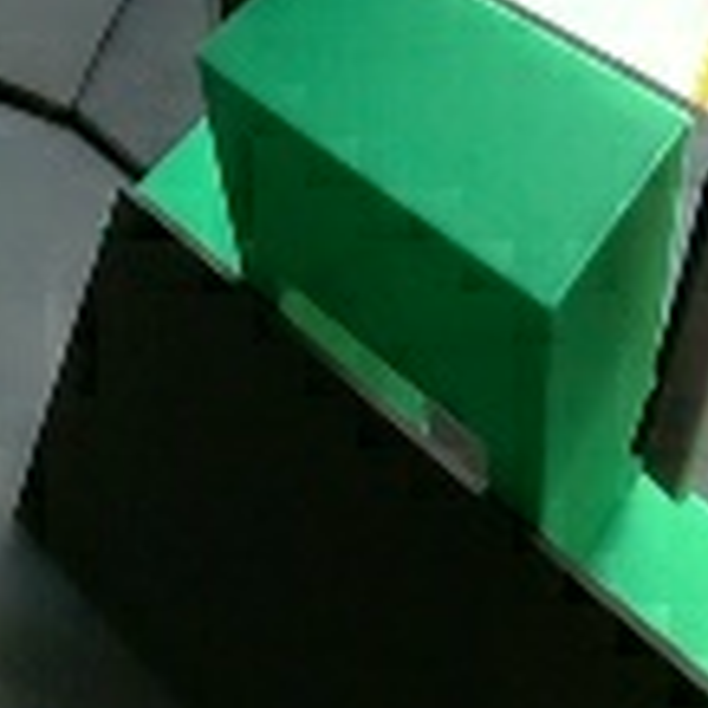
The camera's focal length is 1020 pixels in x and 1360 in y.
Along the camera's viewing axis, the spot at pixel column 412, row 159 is 12.9 centimeters out.
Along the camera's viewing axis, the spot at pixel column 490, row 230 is 12.2 centimeters out.
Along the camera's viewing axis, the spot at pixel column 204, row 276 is 16.6 centimeters out.
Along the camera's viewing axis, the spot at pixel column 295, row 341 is 15.6 centimeters out.
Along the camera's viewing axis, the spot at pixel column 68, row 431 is 18.0 centimeters out.
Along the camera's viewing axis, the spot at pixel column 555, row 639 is 13.1 centimeters out.
